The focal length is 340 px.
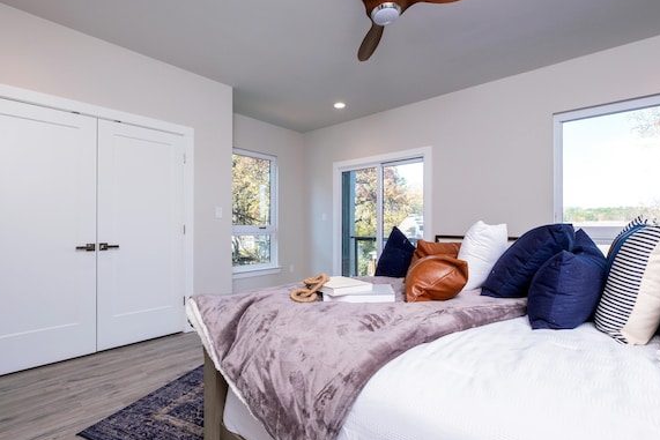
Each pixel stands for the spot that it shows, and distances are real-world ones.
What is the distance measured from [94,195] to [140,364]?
4.67 ft

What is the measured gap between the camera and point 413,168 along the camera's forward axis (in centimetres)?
431

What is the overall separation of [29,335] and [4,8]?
234 centimetres

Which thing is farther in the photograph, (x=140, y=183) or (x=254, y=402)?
(x=140, y=183)

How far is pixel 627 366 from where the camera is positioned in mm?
865

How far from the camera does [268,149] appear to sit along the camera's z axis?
4.90m

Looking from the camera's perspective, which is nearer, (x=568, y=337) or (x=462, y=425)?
(x=462, y=425)

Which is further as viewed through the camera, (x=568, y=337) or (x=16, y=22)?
(x=16, y=22)

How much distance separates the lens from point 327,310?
1.24 m

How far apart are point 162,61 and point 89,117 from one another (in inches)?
33.7

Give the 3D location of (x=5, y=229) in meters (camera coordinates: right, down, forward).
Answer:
(-2.32, 0.07, 2.30)

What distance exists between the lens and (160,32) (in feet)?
8.67

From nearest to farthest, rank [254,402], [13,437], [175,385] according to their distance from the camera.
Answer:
[254,402], [13,437], [175,385]

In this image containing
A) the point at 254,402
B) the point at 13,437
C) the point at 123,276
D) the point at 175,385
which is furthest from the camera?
the point at 123,276

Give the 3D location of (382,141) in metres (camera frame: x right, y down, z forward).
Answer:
(0.68, -1.03, 4.51)

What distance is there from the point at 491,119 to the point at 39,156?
4.09 m

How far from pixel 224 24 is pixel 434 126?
253 cm

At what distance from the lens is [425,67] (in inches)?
129

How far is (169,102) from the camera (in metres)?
3.19

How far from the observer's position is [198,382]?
2.22 m

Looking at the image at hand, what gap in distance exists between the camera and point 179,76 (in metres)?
3.26

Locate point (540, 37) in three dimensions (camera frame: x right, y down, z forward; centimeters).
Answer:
(166, -144, 279)

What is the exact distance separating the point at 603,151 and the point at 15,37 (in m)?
4.78
